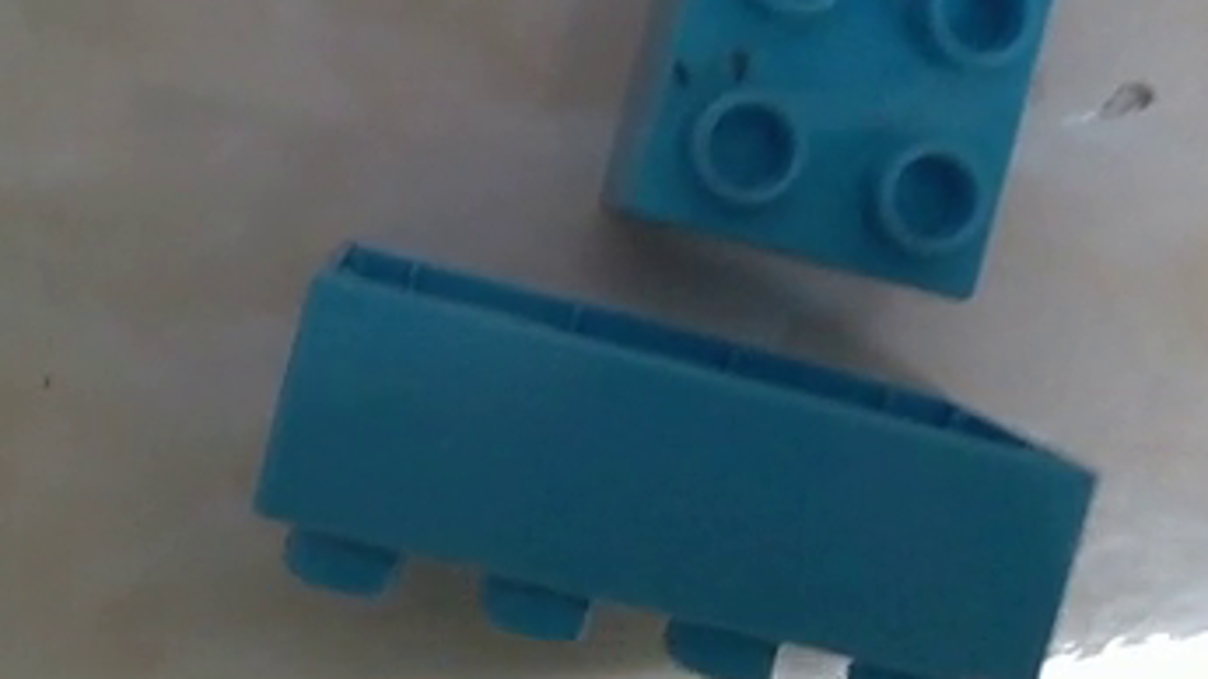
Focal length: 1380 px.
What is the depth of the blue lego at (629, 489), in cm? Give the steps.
Real size ≈ 6.2 cm
Endpoints: (283, 402), (1060, 599)
Apparent size = √((1060 − 283)² + (599 − 402)²) = 802 px
Distance from the camera = focal length × real size / apparent size = 1380 × 6.2 / 802 = 10.7 cm
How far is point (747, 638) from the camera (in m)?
0.108
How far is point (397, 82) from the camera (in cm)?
13.3
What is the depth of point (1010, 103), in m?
0.119
